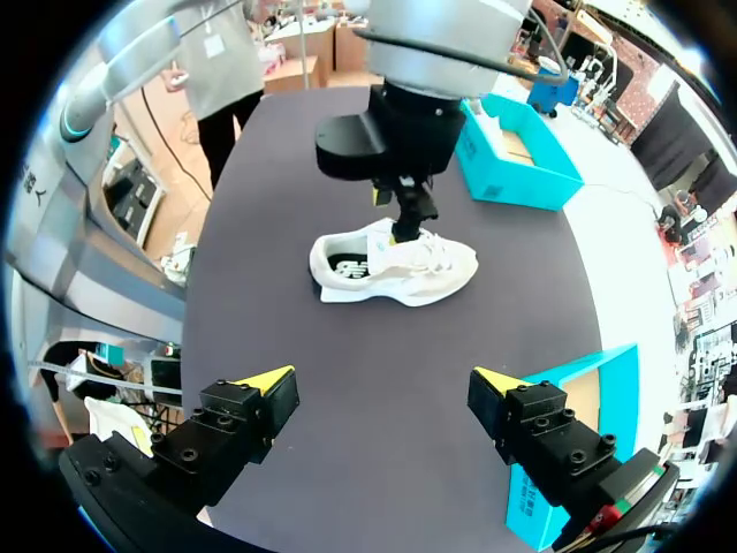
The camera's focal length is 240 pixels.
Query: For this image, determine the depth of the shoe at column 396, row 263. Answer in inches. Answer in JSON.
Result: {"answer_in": 13.6}
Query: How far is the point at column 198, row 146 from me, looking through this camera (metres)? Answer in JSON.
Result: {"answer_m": 1.562}
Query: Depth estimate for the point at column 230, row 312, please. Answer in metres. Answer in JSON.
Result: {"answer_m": 0.392}
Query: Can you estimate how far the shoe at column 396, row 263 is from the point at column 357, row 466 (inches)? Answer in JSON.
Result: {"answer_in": 13.5}
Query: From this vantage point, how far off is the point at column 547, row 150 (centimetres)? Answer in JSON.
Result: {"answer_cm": 53.0}
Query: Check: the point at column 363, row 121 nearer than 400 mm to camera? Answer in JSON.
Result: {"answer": true}
